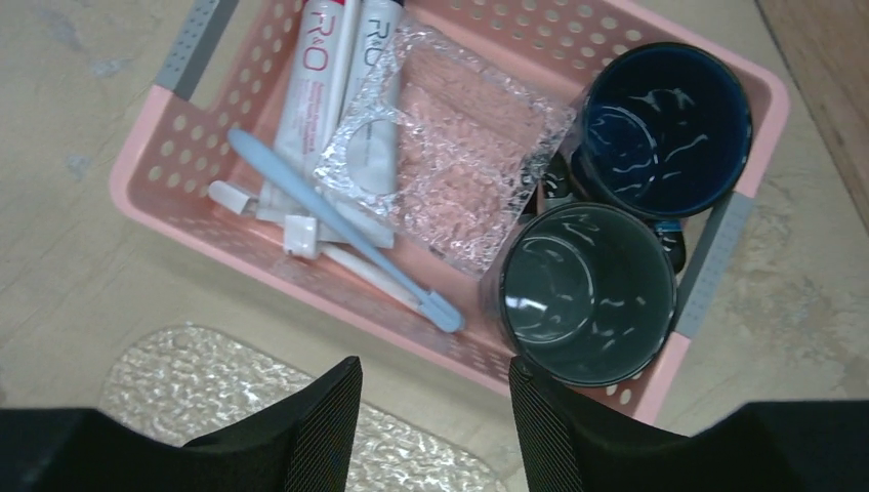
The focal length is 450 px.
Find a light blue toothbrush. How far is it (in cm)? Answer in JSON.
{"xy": [338, 227], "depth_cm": 27.1}
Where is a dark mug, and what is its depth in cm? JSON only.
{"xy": [586, 292], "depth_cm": 28.9}
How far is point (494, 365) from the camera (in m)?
0.248
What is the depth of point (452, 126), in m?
0.227
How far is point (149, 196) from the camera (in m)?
0.225
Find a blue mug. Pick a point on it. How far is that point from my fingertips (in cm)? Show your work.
Where the fingertips would meet: pixel (435, 361), depth ≈ 14.6 cm
Blue mug: pixel (661, 124), depth ≈ 26.9 cm
Ahead = object depth − fingertip depth = 26.9 − 14.6 = 12.3 cm
Right of the fingertips ≈ 13.6 cm
Down from the fingertips ≈ -11.3 cm
Straight-line distance = √(ahead² + right² + down²) = √(12.3² + 13.6² + (-11.3)²) = 21.5 cm
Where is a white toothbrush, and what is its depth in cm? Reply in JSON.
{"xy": [354, 267], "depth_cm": 28.8}
